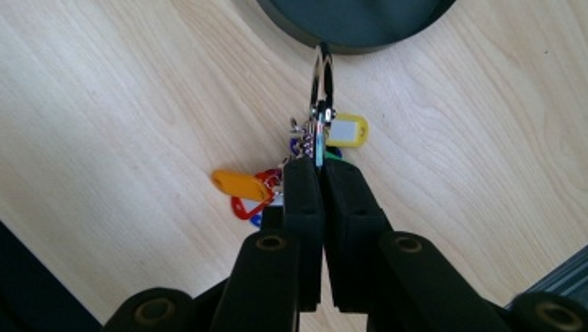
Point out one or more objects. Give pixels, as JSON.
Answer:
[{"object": "large metal key ring", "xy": [320, 87]}]

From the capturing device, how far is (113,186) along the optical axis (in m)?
0.243

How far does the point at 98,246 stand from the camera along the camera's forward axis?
0.811 feet

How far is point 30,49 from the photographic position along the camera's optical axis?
226mm

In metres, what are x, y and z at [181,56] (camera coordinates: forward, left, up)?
(0.238, 0.075, 0.074)

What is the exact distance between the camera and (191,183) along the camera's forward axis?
249 mm

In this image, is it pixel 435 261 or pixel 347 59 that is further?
pixel 347 59

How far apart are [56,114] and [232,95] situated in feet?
0.384

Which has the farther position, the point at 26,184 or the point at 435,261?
the point at 26,184

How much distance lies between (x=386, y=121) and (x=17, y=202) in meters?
0.265

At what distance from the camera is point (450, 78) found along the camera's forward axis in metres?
0.262

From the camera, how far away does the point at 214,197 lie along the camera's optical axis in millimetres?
252

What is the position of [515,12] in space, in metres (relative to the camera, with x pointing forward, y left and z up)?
(0.262, -0.162, 0.112)

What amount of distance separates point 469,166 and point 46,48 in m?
0.309

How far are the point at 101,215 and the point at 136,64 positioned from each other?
0.107 meters

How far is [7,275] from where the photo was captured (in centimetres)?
27.7

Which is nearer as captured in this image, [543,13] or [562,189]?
[543,13]

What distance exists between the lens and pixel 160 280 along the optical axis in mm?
256
